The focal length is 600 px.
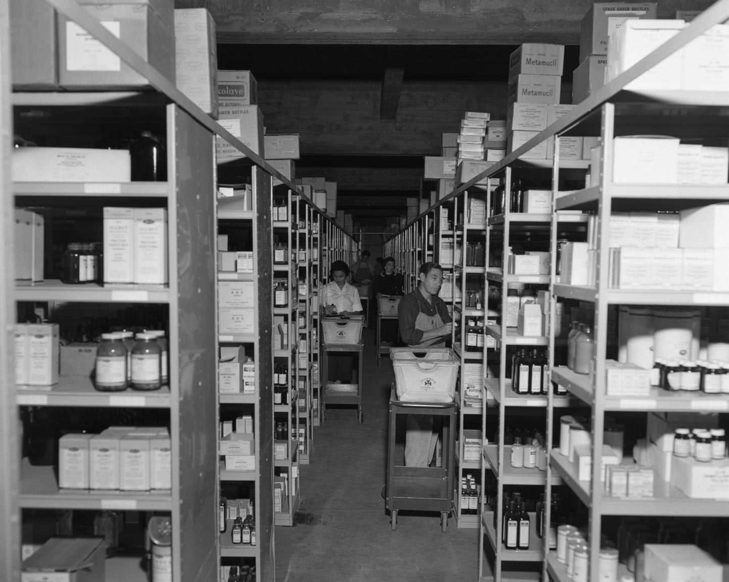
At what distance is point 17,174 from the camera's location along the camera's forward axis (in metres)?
2.36

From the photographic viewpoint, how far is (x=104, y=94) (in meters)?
2.23

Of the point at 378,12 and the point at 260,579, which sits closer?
the point at 260,579

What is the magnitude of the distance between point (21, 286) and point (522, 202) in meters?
3.01

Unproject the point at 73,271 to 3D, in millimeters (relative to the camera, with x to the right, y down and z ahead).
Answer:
(-1174, -80, 2422)

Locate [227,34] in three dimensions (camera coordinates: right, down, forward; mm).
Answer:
(-1080, -2030, 4746)

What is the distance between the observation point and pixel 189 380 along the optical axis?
2.43 metres

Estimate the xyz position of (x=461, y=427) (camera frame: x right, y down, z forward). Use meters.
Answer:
(0.79, 1.11, 4.90)

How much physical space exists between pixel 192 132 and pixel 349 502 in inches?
151

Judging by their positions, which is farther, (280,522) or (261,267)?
(280,522)

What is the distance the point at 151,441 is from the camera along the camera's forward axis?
2379 mm

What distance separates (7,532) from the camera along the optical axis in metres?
1.41

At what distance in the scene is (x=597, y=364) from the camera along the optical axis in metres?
2.26

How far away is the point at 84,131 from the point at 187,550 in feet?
6.36

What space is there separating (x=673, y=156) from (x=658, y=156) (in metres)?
0.07

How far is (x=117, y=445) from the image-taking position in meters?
2.38

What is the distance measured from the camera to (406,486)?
4832 millimetres

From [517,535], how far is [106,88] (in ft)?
11.0

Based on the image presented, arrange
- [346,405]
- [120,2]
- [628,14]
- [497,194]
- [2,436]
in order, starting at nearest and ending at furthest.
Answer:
[2,436], [120,2], [628,14], [497,194], [346,405]

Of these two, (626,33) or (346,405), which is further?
(346,405)

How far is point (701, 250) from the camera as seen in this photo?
230 cm

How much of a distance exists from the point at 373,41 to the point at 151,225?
311cm

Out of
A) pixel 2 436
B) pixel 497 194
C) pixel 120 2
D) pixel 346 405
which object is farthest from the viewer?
pixel 346 405
